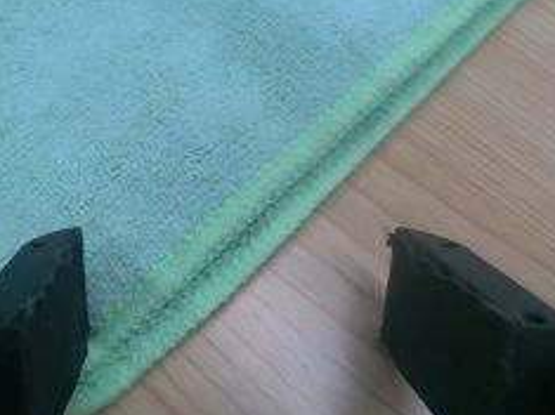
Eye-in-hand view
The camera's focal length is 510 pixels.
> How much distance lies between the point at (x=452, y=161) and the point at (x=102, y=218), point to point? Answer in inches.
They're about 3.3 inches apart.
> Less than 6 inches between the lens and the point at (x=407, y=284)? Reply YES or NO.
YES
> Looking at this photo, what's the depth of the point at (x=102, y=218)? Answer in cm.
9.9 centimeters.
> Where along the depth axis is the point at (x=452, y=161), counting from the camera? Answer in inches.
Maybe 5.2 inches.
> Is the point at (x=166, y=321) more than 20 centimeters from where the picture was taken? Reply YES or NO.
NO
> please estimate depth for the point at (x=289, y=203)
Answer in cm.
It's about 12.1 centimeters away.
